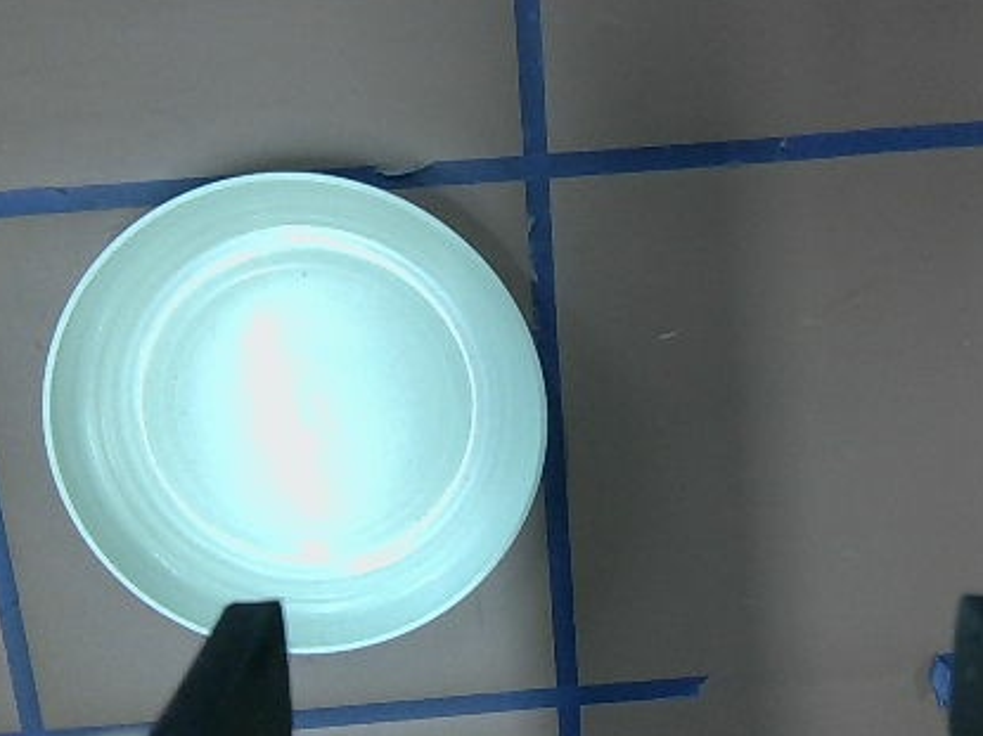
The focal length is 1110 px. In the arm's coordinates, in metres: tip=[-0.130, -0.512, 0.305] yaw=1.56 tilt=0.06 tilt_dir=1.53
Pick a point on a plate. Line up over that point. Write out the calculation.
Plate: at (294, 389)
Spot straight below the gripper: (535, 303)
Offset right in the image ≈ -0.100 m
Offset up in the image ≈ -0.033 m
Image right, in the arm's axes = (cos(yaw), sin(yaw)) = (cos(1.56), sin(1.56)) = (0.011, 1.000)
Image up, in the arm's axes = (-sin(yaw), cos(yaw)) = (-1.000, 0.011)
Move = offset right * image right + offset up * image up = -0.100 * (0.011, 1.000) + (-0.033) * (-1.000, 0.011) = (0.032, -0.100) m
Target = tip + move = (-0.130, -0.512) + (0.032, -0.100) = (-0.098, -0.612) m
Distance to move = sqrt(0.032^2 + (-0.100)^2) = 0.105 m
Lined up to begin with (within 0.02 m)? 0.105 >= 0.02, so no
